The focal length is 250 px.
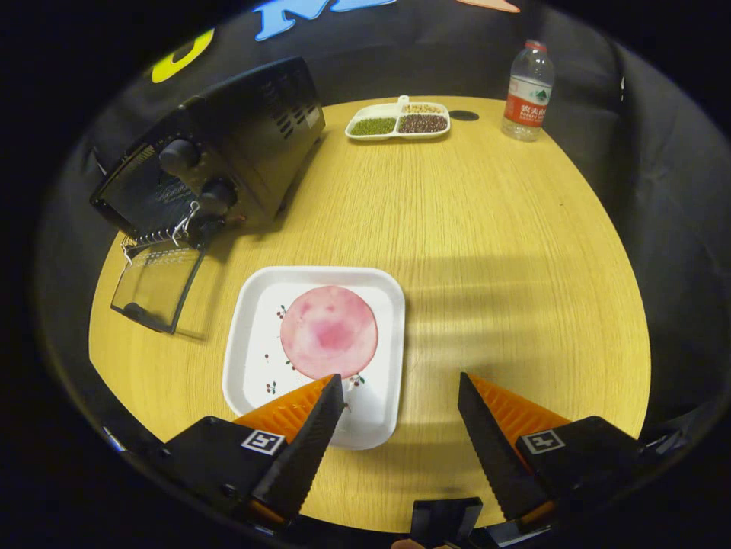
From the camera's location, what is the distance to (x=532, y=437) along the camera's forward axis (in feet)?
0.169

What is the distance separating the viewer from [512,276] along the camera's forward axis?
0.161 m

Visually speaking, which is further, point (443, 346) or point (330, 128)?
point (330, 128)

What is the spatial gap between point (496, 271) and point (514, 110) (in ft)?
1.010

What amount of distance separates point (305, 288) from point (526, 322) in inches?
6.94

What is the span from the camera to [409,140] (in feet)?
0.958

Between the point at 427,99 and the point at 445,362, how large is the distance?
1.832ft

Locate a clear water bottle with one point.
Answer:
[527,91]

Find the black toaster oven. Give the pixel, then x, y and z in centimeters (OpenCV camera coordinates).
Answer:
[239, 146], at (-12.0, -12.9, 16.7)

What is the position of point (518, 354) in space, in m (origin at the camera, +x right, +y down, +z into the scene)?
(0.102, 0.064, 0.134)

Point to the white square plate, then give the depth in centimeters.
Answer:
(247, 358), 18.0 centimeters

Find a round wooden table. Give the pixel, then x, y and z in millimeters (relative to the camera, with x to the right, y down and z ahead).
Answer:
(492,252), at (100, -21, 175)

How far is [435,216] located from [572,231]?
0.447ft

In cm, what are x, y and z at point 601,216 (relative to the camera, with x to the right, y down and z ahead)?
(25.1, -7.7, 16.3)

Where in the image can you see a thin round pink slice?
(330,331)

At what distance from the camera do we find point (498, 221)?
0.189m

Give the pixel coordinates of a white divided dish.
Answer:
[397,122]

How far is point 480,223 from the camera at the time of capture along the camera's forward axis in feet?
0.630

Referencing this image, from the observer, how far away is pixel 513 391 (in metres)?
0.123

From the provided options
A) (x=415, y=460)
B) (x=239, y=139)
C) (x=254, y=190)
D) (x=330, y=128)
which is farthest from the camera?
(x=330, y=128)

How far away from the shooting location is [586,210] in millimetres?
171

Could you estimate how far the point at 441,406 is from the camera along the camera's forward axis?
134mm

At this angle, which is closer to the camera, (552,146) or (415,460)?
(415,460)
